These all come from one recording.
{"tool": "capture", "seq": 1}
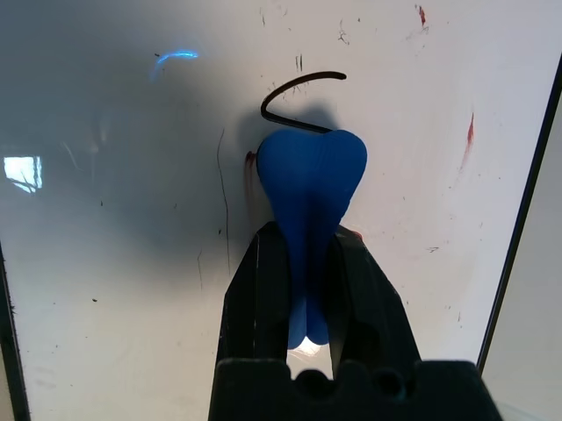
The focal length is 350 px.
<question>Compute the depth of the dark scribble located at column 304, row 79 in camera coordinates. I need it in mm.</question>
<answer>109mm</answer>
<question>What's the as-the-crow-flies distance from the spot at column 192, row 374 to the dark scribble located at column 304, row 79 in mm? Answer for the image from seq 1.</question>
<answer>112mm</answer>
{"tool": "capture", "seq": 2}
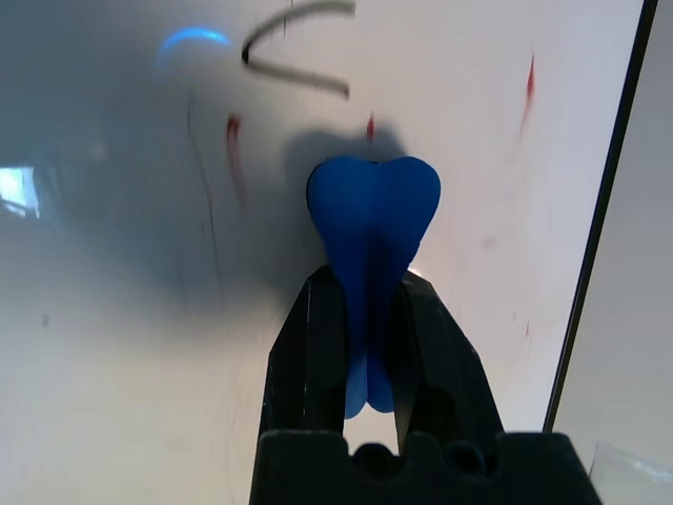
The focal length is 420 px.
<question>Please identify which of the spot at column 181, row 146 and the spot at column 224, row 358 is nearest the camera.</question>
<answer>The spot at column 181, row 146</answer>
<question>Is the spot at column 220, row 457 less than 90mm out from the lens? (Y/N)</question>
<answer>N</answer>
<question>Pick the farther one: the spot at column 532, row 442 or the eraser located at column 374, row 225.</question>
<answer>The eraser located at column 374, row 225</answer>
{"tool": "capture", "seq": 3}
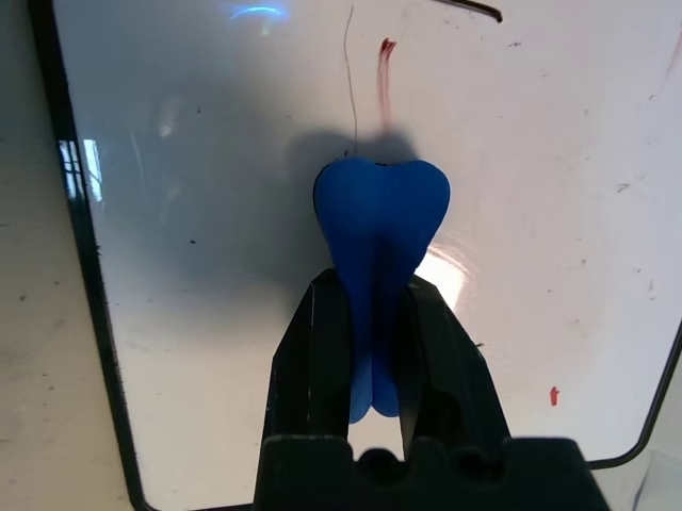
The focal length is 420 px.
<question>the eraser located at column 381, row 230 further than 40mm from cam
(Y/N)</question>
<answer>Y</answer>
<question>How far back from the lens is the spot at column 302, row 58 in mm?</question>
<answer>97mm</answer>
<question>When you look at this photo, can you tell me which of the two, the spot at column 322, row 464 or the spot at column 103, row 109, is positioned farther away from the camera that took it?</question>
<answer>The spot at column 103, row 109</answer>
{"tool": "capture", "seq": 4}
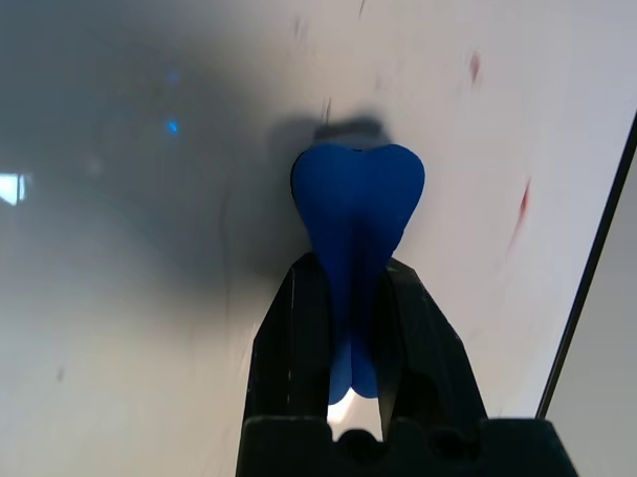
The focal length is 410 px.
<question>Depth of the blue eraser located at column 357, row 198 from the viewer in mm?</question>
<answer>101mm</answer>
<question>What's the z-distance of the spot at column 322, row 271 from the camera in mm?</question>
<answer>102mm</answer>
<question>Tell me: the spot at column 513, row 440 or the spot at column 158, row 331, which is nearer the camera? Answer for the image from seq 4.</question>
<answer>The spot at column 513, row 440</answer>
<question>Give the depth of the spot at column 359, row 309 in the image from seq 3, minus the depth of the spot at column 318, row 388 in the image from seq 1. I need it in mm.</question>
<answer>43mm</answer>
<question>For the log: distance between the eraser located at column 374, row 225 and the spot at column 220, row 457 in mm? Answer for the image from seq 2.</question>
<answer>96mm</answer>
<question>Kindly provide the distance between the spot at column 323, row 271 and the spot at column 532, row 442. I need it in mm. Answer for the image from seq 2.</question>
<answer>62mm</answer>
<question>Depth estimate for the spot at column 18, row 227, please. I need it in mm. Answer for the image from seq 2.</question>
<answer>101mm</answer>
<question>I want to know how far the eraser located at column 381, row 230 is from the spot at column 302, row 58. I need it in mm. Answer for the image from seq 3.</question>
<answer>44mm</answer>
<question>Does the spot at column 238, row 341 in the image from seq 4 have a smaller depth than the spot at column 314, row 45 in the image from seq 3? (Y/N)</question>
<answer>N</answer>
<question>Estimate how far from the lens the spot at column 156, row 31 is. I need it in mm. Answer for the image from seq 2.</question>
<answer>96mm</answer>
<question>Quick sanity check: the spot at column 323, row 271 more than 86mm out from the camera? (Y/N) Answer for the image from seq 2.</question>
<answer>Y</answer>
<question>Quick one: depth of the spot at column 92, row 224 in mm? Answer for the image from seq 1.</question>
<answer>104mm</answer>
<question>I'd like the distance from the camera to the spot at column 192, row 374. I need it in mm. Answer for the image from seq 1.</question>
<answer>129mm</answer>
